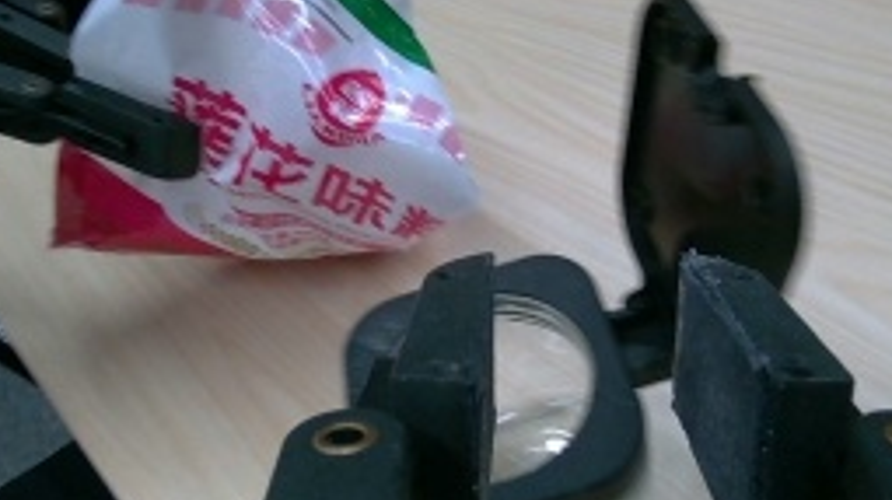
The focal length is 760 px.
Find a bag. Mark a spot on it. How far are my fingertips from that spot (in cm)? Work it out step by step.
Where the fingertips would meet: at (583, 313), depth: about 11.2 cm
Bag: at (243, 29), depth: about 22.6 cm
Forward = object depth - fingertip depth = 22.6 - 11.2 = 11.4 cm
Right of the fingertips: about -9.2 cm
Down from the fingertips: about -7.8 cm
Distance = sqrt(forward^2 + right^2 + down^2) = sqrt(11.4^2 + (-9.2)^2 + (-7.8)^2) = 16.6 cm
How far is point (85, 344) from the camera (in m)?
0.347
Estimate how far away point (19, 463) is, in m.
1.093
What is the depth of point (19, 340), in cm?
35.6
